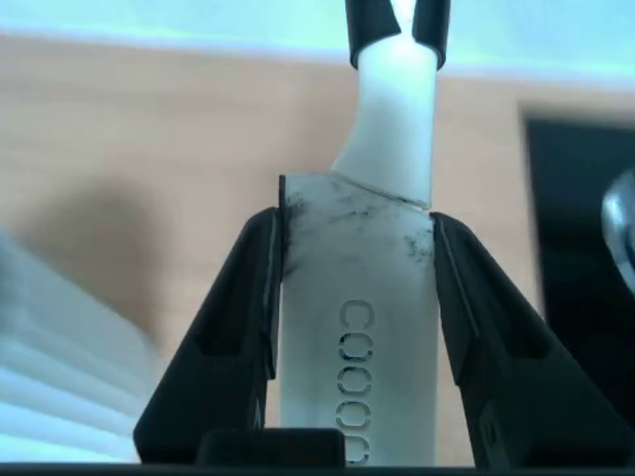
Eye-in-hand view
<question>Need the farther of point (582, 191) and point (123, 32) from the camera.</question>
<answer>point (123, 32)</answer>
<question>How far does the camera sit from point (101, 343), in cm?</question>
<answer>roughly 28.8cm</answer>
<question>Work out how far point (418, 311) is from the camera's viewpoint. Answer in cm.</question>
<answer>roughly 11.8cm</answer>
